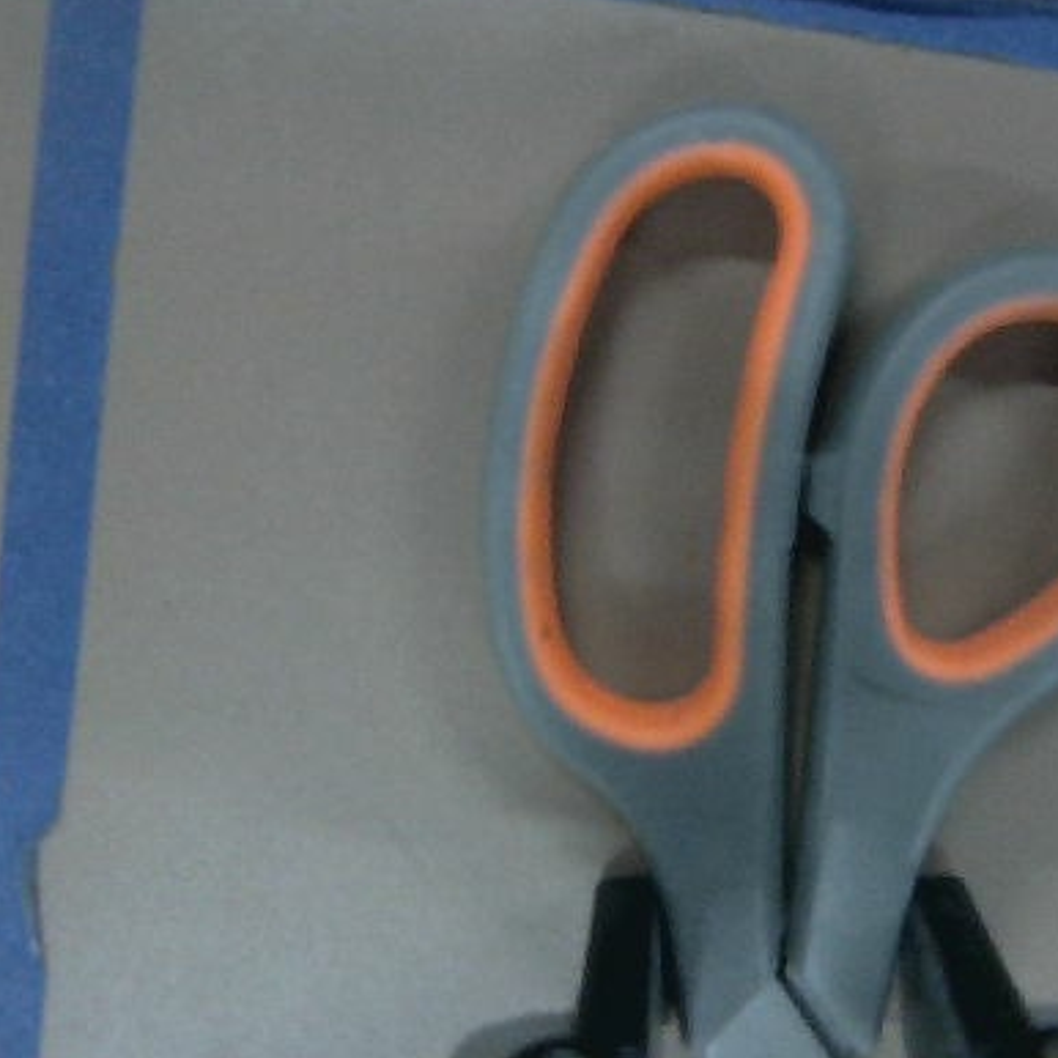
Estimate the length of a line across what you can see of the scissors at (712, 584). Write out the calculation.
Actual span ≈ 6.2 cm
Edges: (491, 456), (987, 743)
Span in the image = √((987 − 491)² + (743 − 456)²) = 573 px
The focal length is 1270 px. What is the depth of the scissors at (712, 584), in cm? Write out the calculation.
Distance from the camera = focal length × actual span / span in the image = 1270 × 6.2 / 573 = 13.7 cm
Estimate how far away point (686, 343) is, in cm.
13.7
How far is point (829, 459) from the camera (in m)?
0.133
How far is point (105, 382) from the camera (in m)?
0.142
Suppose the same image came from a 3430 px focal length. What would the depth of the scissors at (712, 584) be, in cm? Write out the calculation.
Distance from the camera = focal length × actual span / span in the image = 3430 × 6.2 / 573 = 37.1 cm
